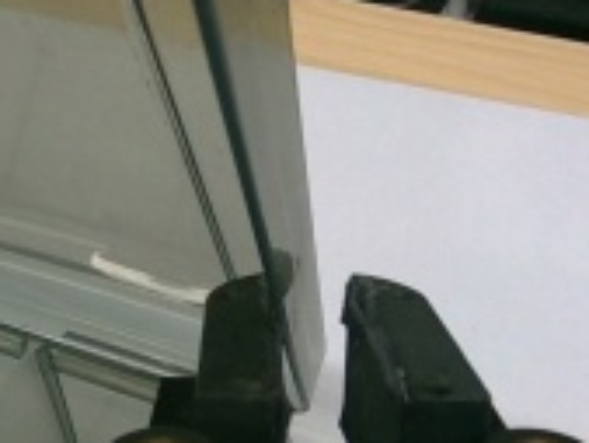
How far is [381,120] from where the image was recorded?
262 mm

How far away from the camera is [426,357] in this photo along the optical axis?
0.272ft

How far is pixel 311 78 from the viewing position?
28.1cm

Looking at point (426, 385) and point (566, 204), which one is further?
point (566, 204)

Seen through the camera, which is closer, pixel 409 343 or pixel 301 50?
pixel 409 343

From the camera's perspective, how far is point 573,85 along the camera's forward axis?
321 millimetres

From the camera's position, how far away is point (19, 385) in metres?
0.133

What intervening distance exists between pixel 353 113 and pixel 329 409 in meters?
0.120

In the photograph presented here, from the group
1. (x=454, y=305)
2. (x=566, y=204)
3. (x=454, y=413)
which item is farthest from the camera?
(x=566, y=204)

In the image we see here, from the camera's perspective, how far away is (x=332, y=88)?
0.276 metres

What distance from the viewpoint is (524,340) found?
0.193 metres

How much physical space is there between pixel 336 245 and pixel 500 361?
0.183 feet

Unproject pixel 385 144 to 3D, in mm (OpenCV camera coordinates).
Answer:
(29, -24, 252)

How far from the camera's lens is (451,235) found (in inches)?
8.72

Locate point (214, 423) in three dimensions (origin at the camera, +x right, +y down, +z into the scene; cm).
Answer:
(-0.8, 2.0, 7.4)

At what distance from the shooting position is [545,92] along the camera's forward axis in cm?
31.7

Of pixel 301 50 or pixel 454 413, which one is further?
pixel 301 50

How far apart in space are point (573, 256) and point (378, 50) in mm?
151

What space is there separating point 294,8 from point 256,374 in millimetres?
307

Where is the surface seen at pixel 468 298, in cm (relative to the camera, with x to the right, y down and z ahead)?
(4.6, 2.1, 20.3)

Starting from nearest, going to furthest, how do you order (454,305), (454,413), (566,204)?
1. (454,413)
2. (454,305)
3. (566,204)

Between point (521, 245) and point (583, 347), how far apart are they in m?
0.037

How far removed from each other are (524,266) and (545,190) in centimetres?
3.5
